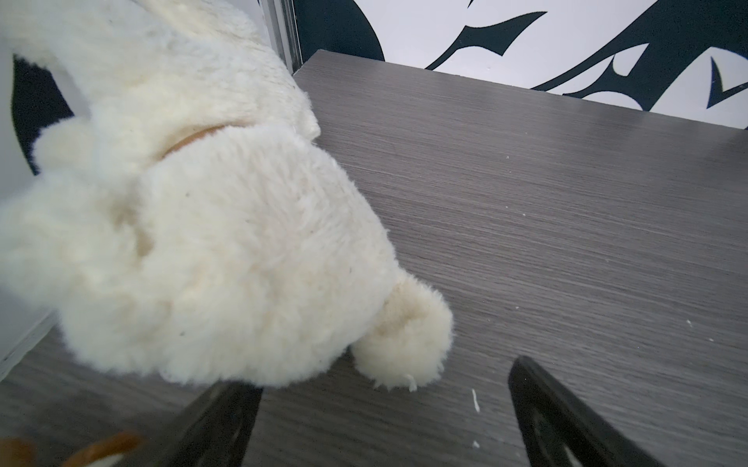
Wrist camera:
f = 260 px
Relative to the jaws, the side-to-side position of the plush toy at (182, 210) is 6.1 centimetres left.
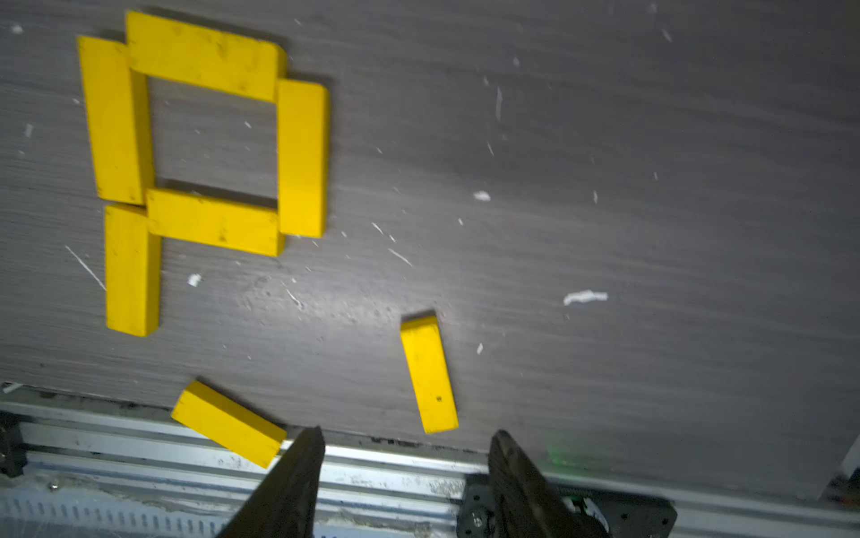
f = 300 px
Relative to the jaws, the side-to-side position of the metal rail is 26.1 centimetres left.
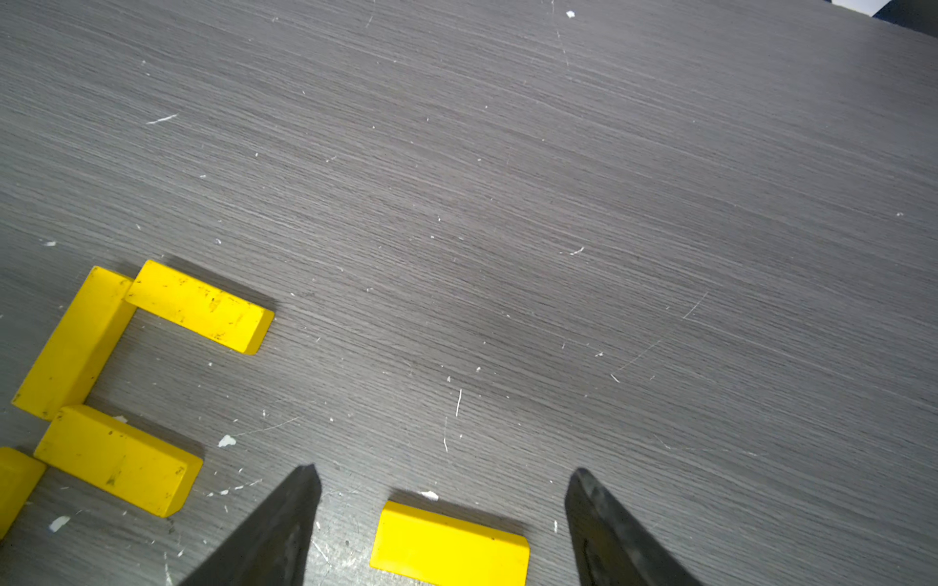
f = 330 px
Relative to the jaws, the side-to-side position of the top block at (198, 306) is 17.4 centimetres left.
